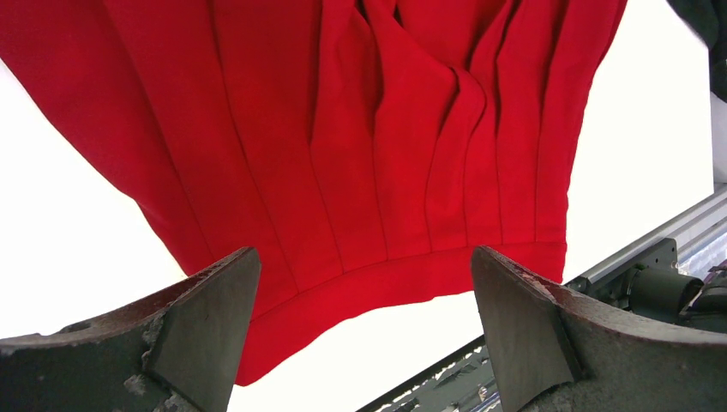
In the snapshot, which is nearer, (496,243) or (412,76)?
(412,76)

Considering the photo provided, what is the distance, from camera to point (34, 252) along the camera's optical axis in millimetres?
203

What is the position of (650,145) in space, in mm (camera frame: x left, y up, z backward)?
(-354, 78, -462)

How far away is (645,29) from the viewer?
1.421ft

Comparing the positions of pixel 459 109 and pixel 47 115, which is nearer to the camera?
pixel 47 115

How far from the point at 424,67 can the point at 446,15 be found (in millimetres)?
52

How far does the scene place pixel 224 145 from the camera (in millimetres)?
216

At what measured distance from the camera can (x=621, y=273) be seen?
1.476 ft

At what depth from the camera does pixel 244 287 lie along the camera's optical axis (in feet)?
0.42

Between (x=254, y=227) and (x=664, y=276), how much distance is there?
46.6 centimetres

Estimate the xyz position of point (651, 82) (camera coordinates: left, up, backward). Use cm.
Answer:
(-34.6, 15.3, -45.0)

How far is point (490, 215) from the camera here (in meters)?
0.33

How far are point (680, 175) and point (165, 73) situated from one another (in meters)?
0.62

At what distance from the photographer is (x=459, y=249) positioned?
322 mm

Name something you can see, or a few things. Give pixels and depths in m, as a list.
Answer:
- waistband (402,279): 0.298 m

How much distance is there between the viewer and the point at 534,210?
35.2 cm

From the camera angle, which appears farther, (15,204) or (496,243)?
(496,243)

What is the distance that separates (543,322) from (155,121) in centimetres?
20.3
